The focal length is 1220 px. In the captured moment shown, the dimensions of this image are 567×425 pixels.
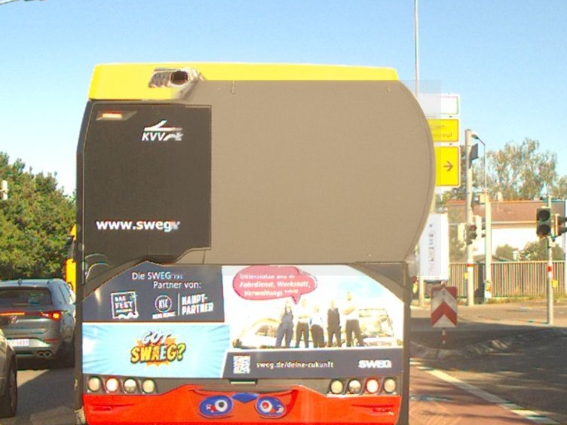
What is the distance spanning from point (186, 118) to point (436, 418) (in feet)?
17.8

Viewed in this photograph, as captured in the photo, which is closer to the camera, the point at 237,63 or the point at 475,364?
the point at 237,63

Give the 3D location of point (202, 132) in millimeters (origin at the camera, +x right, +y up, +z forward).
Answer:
(-599, 567, 9016)

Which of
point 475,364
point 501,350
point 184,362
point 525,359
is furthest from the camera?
point 501,350

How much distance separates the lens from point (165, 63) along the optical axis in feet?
30.1

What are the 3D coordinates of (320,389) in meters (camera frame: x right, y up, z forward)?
(0.27, -1.26, 9.03)

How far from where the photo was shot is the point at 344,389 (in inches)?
357

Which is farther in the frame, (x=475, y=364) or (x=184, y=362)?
(x=475, y=364)

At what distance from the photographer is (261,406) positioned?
9.11 meters

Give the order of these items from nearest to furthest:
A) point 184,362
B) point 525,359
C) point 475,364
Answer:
point 184,362 → point 475,364 → point 525,359

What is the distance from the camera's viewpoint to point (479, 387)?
16.6m

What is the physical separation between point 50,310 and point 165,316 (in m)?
10.6

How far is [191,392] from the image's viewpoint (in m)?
8.97

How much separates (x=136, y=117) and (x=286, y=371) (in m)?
2.11

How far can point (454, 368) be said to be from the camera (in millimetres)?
19796

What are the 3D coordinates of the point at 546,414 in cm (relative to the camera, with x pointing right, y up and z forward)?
(294, -216, 1363)

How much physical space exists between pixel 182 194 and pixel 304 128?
40.5 inches

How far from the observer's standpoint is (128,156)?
9043 millimetres

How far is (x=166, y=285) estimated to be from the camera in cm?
901

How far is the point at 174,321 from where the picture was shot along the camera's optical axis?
8.99 meters

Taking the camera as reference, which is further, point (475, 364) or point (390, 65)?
point (475, 364)

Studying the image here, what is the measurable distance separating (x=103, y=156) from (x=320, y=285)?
6.08 ft

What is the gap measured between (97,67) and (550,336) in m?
20.7
